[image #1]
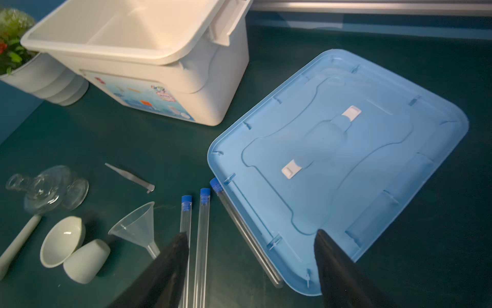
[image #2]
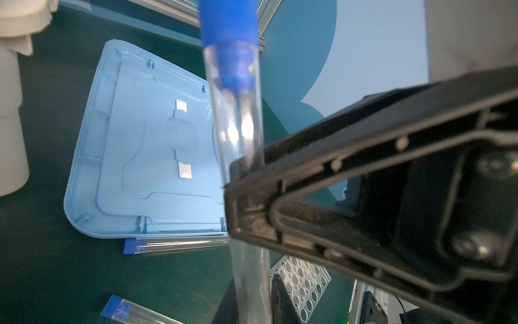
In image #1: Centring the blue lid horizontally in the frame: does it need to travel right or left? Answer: Left
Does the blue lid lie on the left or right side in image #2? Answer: Left
